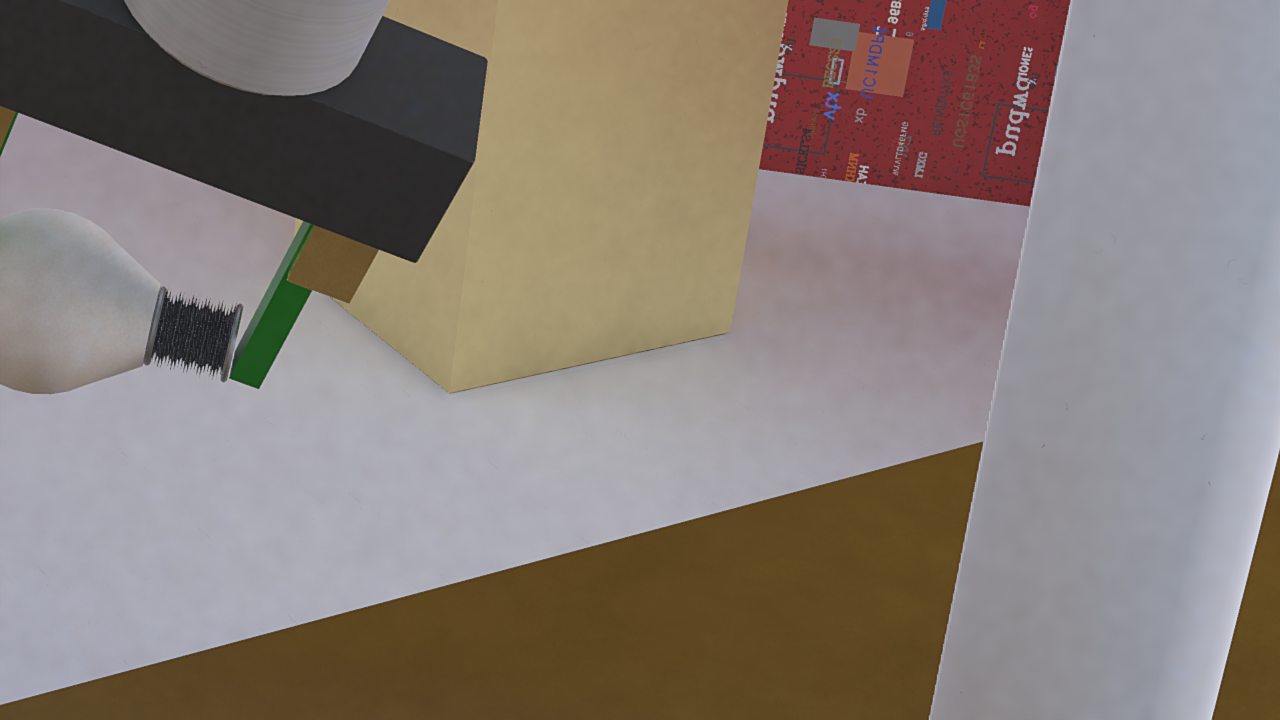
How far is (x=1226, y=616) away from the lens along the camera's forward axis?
2.099 ft

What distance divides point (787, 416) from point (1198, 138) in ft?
7.225

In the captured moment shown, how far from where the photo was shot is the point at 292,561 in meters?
2.386

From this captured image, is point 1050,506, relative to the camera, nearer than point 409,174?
Yes

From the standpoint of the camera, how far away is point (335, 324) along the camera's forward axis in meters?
2.812

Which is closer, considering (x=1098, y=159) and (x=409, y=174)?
(x=1098, y=159)

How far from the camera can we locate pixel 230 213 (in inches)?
118.91

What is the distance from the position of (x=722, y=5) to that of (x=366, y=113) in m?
1.989

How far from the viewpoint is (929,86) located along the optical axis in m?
3.307

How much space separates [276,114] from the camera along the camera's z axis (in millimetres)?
732

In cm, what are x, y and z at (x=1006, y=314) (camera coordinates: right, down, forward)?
(42.2, -5.2, 307.6)

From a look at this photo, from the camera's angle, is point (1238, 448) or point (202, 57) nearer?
point (1238, 448)

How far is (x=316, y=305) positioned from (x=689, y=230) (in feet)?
1.332

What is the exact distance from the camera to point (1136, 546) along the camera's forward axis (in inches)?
24.22

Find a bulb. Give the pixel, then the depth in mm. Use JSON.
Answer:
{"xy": [92, 309], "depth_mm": 795}

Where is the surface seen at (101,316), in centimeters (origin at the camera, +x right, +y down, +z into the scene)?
(-16.1, -1.3, 79.7)

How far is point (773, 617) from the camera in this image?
3.779ft

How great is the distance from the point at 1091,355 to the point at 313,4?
229 millimetres
